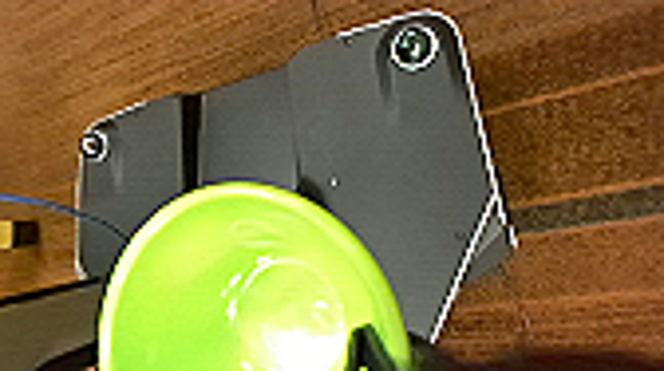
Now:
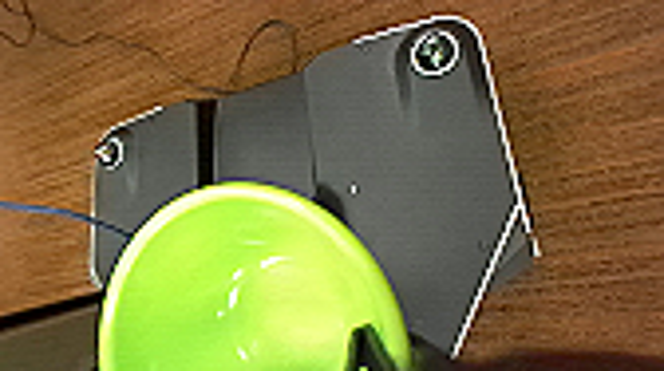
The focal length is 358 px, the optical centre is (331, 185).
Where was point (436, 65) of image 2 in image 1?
[416, 57]
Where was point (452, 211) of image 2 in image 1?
[430, 202]
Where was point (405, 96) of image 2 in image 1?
[385, 89]
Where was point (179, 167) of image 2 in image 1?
[165, 161]
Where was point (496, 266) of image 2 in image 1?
[472, 255]
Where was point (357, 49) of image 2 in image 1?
[340, 43]
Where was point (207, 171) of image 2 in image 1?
[192, 164]
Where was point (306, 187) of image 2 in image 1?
[290, 180]
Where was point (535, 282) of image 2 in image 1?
[512, 270]
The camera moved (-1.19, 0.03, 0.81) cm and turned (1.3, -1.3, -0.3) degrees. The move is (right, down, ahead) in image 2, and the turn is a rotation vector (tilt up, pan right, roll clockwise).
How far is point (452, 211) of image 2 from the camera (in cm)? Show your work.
Match in image 1: (430, 202)
Lens distortion: small
Without the rotation = (430, 202) rotated by (-1.3, 1.3, 0.3) degrees = (439, 211)
Shift in x = 439 - 452 = -13 px
Pixels from centre = 439 - 331 = 108 px
Depth = (focal length * move right - pixels from centre * move ahead) / shift = (358 * (-1.19) - 108 * 0.81) / (-13) = (-426.02 - 87.48) / (-13) = -513.5 / (-13) = 39.5 cm
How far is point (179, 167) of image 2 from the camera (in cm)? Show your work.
Match in image 1: (165, 161)
Lens distortion: small
Without the rotation = (165, 161) rotated by (-1.3, 1.3, 0.3) degrees = (175, 169)
Shift in x = 175 - 179 = -4 px, too small to triangulate
Depth ~ 56.1 cm
